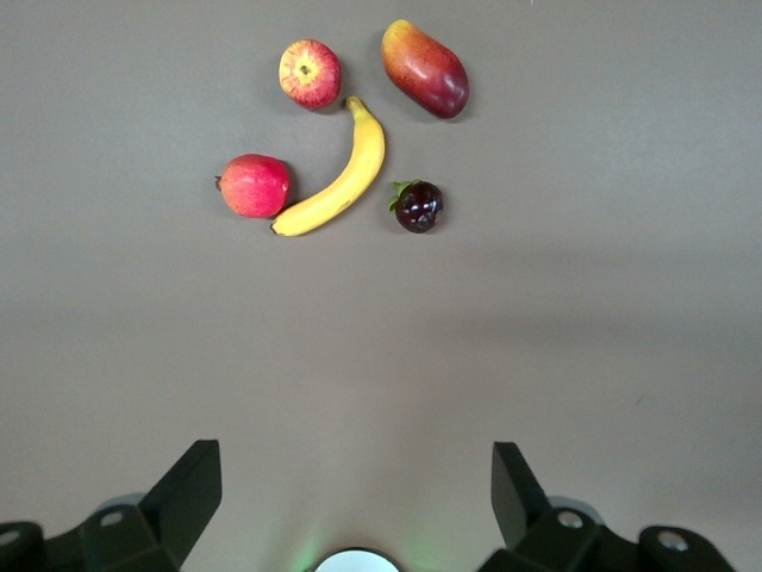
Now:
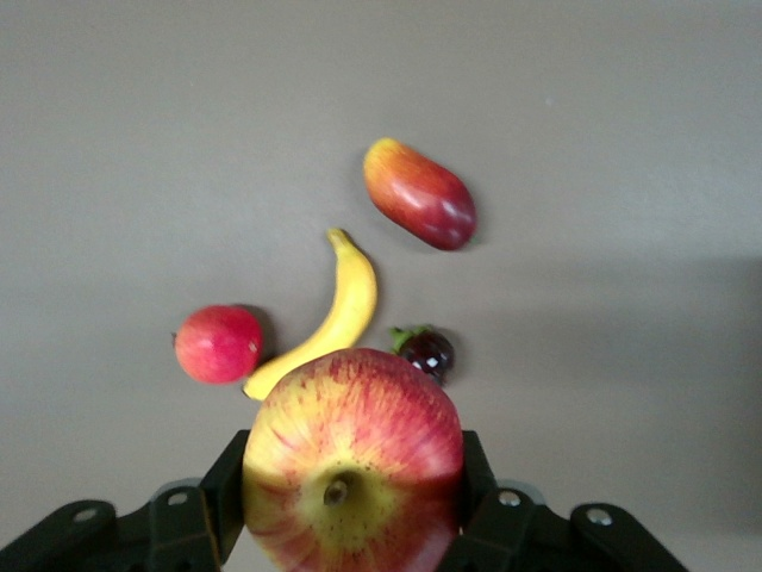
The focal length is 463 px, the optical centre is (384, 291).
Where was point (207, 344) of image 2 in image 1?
[250, 180]
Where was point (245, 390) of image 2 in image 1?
[274, 227]
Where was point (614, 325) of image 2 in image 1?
[565, 189]
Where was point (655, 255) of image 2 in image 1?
[600, 134]
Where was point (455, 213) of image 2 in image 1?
[453, 86]
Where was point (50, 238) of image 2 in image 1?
[102, 92]
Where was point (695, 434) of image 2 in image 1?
[616, 275]
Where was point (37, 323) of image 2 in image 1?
[89, 168]
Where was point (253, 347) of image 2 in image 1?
[284, 188]
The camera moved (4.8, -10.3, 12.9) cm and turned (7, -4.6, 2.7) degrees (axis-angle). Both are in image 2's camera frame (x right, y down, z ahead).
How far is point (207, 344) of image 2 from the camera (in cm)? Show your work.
In image 1: (250, 180)
Lens distortion: small
Without the rotation = (250, 180) rotated by (-7, 4.6, -2.7) degrees = (288, 245)
Parallax in y = 245 − 344 = -99 px
Pixels from centre = 245 − 291 = -46 px
Depth = (focal length × move down − pixels from centre × move ahead) ÷ parallax = (463 × (-10.3) − (-46) × 12.9) ÷ (-99) = (-4768.9 − (-593.4)) ÷ (-99) = -4175.5 ÷ (-99) = 42.2 cm
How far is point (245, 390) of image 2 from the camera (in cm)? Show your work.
In image 1: (274, 227)
Lens distortion: small
Without the rotation = (274, 227) rotated by (-7, 4.6, -2.7) degrees = (312, 289)
Parallax in y = 289 − 390 = -101 px
Pixels from centre = 289 − 291 = -2 px
Depth = (focal length × move down − pixels from centre × move ahead) ÷ parallax = (463 × (-10.3) − (-2) × 12.9) ÷ (-101) = (-4768.9 − (-25.8)) ÷ (-101) = -4743.1 ÷ (-101) = 47.0 cm
